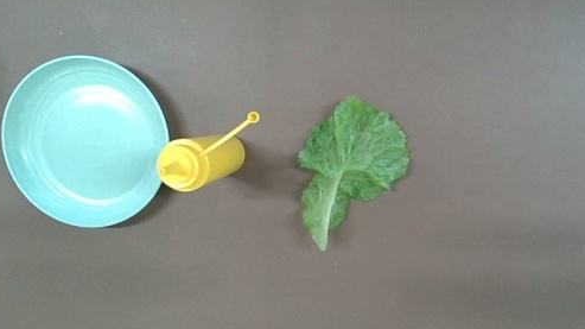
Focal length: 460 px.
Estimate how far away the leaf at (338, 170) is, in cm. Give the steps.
Real span ≈ 14.2 cm
Edges: (303, 203), (393, 120)
Apparent span = sqrt((393 - 303)^2 + (203 - 120)^2) = 122 px
Distance = focal length * real span / apparent span = 460 * 14.2 / 122 = 53.5 cm
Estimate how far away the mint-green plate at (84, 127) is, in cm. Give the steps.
Real span ≈ 19.7 cm
Edges: (69, 223), (97, 58)
Apparent span = sqrt((97 - 69)^2 + (223 - 58)^2) = 167 px
Distance = focal length * real span / apparent span = 460 * 19.7 / 167 = 54.3 cm
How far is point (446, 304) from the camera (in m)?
0.563
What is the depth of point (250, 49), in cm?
53.2
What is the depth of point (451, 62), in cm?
52.5
